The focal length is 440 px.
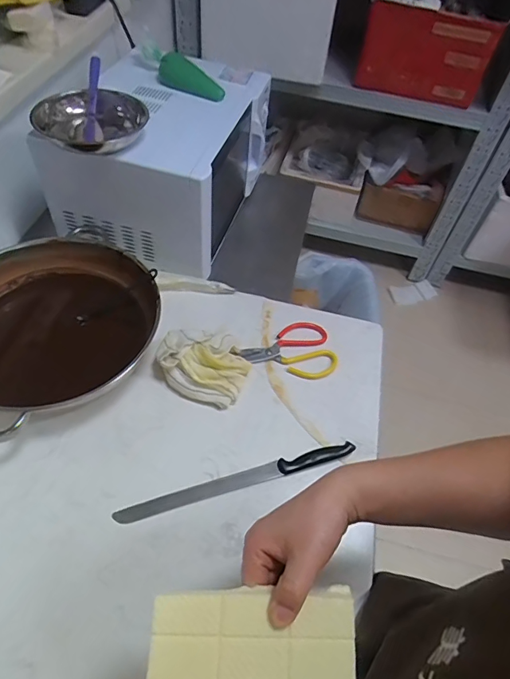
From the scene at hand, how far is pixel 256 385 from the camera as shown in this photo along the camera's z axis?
0.76 metres

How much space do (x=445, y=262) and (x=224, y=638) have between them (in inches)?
78.63

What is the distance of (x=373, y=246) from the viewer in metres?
2.09

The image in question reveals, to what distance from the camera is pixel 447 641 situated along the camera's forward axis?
33.9cm

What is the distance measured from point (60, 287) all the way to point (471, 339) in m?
1.74

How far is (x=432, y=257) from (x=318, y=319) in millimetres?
1373

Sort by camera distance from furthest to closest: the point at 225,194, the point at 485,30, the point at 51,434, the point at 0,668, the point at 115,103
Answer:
1. the point at 485,30
2. the point at 225,194
3. the point at 115,103
4. the point at 51,434
5. the point at 0,668

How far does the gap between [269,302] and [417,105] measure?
1031 mm

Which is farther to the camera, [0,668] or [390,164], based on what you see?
[390,164]

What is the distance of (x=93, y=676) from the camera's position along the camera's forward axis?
1.725 feet

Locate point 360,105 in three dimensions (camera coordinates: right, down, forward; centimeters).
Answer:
(35.7, -79.1, 149.3)

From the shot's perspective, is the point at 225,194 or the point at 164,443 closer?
the point at 164,443

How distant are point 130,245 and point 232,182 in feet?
1.05

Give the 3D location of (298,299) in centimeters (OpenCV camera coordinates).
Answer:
(14.0, -13.1, 142.9)

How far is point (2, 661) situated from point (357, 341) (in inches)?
28.28

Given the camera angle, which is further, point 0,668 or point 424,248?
point 424,248

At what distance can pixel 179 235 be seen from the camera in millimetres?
837

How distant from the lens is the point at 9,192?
0.91 m

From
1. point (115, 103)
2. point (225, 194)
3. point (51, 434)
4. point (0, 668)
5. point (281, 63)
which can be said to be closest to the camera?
point (0, 668)

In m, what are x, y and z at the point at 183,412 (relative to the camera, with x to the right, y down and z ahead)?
(-0.120, 0.122, 0.736)

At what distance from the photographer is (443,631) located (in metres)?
0.35

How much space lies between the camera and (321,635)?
357 millimetres

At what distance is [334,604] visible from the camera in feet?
1.19
